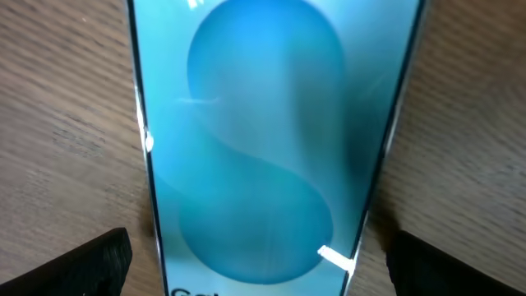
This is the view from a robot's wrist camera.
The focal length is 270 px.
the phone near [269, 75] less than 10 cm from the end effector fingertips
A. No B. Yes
B
